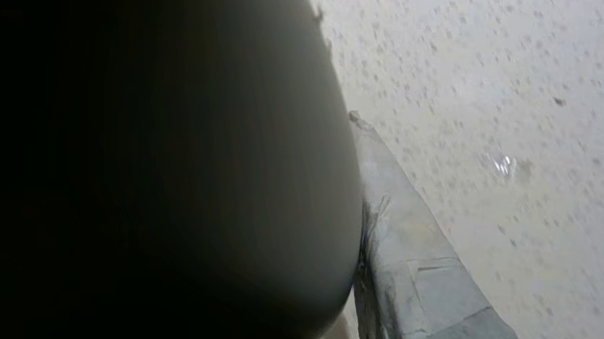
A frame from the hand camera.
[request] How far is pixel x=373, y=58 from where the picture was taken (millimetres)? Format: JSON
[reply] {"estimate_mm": 244}
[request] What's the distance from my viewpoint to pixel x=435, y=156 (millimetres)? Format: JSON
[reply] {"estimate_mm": 233}
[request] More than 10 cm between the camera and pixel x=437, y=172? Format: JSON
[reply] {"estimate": true}
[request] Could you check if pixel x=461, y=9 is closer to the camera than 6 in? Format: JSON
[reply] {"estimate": false}
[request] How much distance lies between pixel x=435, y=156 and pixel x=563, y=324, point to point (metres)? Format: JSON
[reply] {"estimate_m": 0.092}
